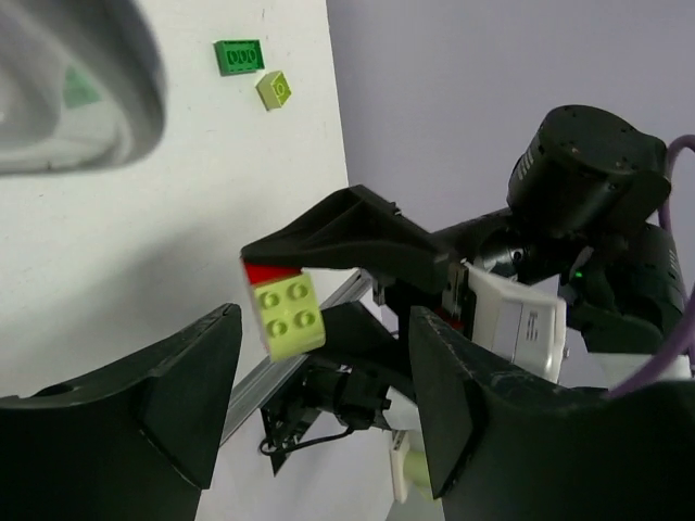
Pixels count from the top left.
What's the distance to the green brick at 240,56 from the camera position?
0.461 meters.
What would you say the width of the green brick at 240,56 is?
0.033 meters.
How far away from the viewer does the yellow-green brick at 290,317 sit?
0.235 meters.
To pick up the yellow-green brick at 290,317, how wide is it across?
0.034 meters.
